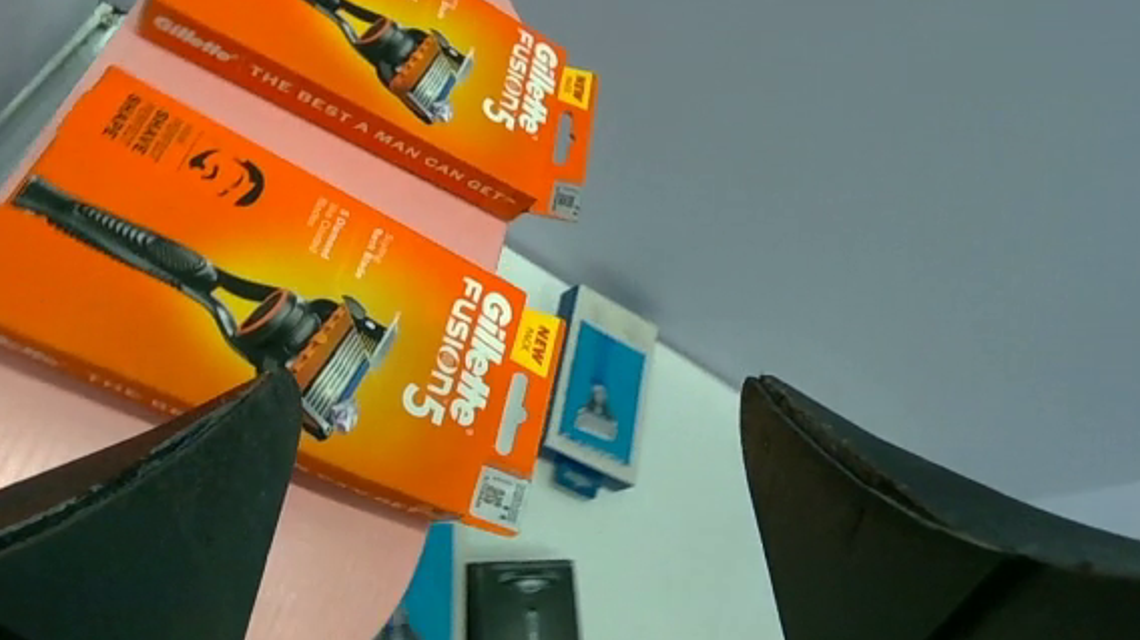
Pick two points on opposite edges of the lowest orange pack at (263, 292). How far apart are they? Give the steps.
Actual size ≈ 19.5 cm
Edges: (17, 189), (544, 410)
Size in the image = √((544 − 17)² + (410 − 189)²) = 571 px
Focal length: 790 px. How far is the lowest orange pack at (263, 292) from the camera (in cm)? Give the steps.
Distance = focal length × actual size ÷ size in the image = 790 × 19.5 ÷ 571 = 27.0 cm
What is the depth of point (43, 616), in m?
0.073
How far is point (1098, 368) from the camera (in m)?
0.783
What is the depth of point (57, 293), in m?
0.231
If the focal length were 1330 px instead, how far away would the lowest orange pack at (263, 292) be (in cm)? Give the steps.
Distance = focal length × actual size ÷ size in the image = 1330 × 19.5 ÷ 571 = 45.4 cm
